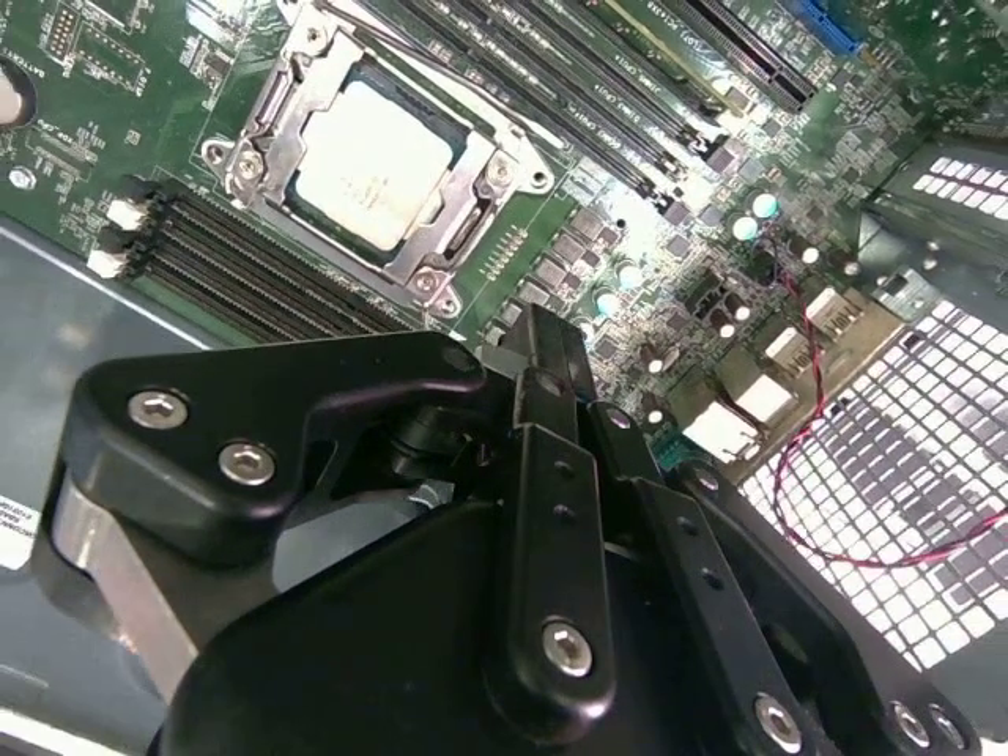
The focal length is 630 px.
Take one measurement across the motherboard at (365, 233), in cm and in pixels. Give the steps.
True size ≈ 29.5 cm
Edges: (41, 233), (860, 233)
Size in the image = 860 - 41 = 819 px
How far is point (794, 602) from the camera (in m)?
0.095
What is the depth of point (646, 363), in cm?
23.3
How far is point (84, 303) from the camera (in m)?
0.216
